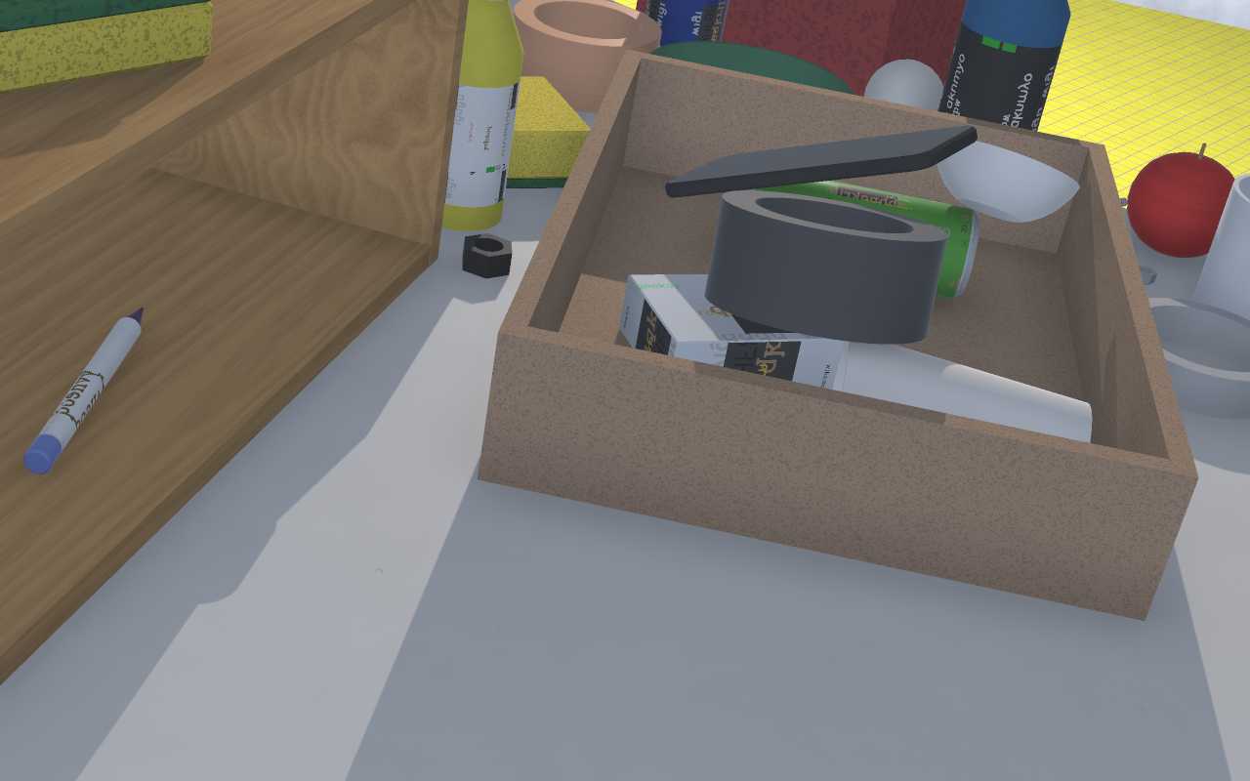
The nut at pixel <486, 256> — depth?
A: 173.7cm
B: 96.0cm
Answer:
B
What is the depth value of the point at <153, 632>?
A: 330.8cm
B: 66.6cm
C: 113.7cm
D: 193.9cm
Answer:
B
How far does the camera sit from the point at <865, 505>?
A: 77.1cm
B: 37.6cm
Answer:
A
Say the depth of the point at <763, 121>.
A: 110.3cm
B: 50.4cm
Answer:
A
What's the range from the camera to the point at <1116, 658>?
A: 75.1cm
B: 38.7cm
Answer:
A
Could you tell me how far apart the nut at pixel <486, 256> and the point at <865, 505> really are?
A: 13.2cm
B: 28.8cm
Answer:
B
Compute the norm of the vector from the point at <1116, 658> to the point at <1122, 656>.
Answer:
0.4cm
How far away from the viewer does the point at <827, 403> sit?
A: 21.8cm
B: 75.0cm
C: 32.9cm
D: 49.7cm
Answer:
B
